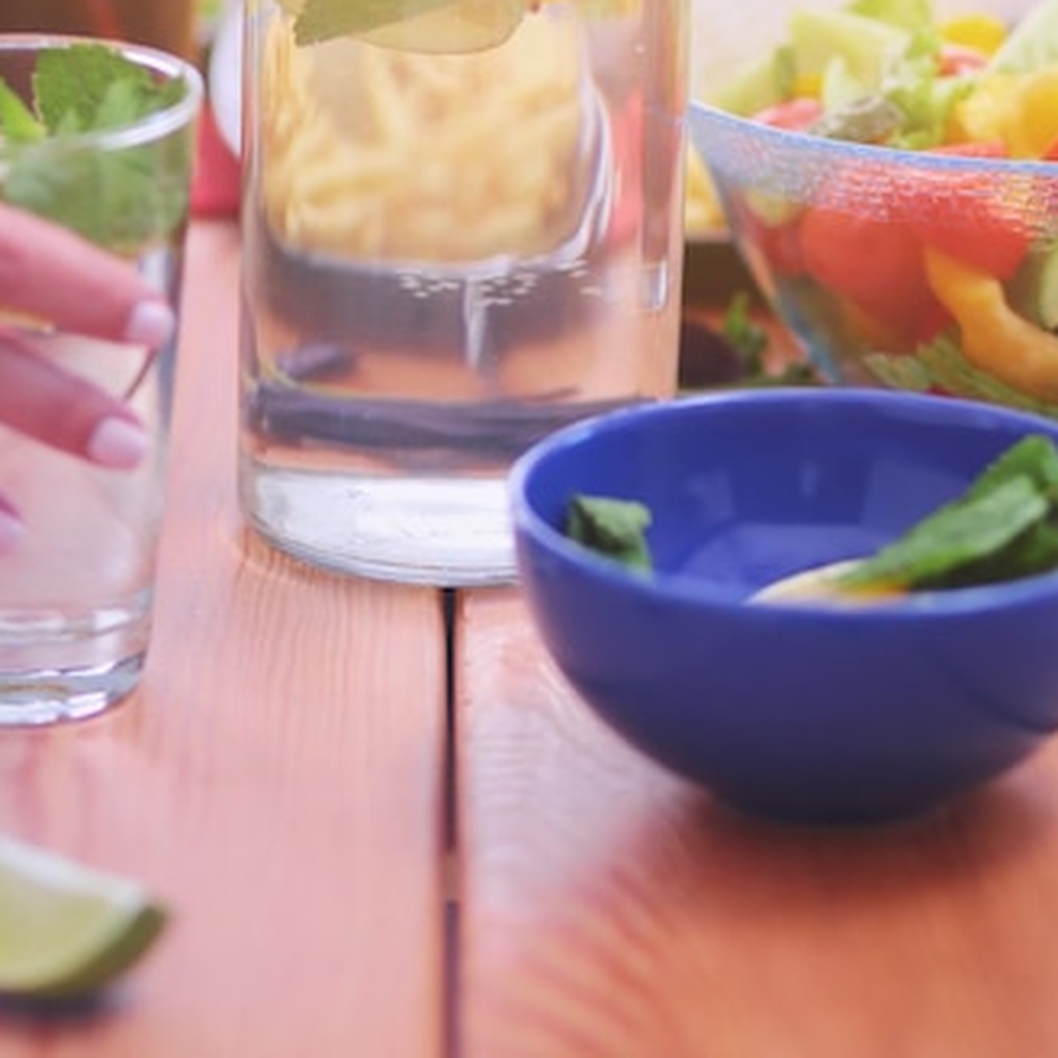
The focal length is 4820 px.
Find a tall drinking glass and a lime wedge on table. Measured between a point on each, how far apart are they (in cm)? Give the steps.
Tall drinking glass: pixel (65, 500), depth ≈ 100.6 cm
Lime wedge on table: pixel (36, 918), depth ≈ 93.9 cm
Gap in the image plane ≈ 7.5 cm
Depth gap = 100.6 - 93.9 = 6.7 cm
Total distance = √(gap in the image plane² + depth gap²) = √(7.5² + 6.7²) = 10.1 cm
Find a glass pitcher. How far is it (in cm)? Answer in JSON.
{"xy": [438, 20], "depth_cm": 106.9}
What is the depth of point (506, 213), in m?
1.098
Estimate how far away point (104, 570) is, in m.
1.022
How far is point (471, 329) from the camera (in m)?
1.093
